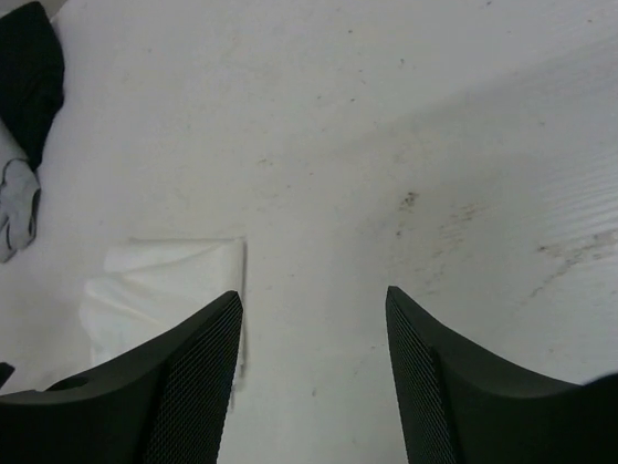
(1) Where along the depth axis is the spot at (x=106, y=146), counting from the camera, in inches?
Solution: 18 in
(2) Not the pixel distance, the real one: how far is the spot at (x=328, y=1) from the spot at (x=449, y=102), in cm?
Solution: 12 cm
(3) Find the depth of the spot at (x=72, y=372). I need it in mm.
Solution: 419 mm
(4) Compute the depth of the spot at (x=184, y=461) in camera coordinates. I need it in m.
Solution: 0.09 m
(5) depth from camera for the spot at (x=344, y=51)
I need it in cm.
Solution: 27 cm
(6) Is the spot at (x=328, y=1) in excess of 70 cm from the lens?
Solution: No
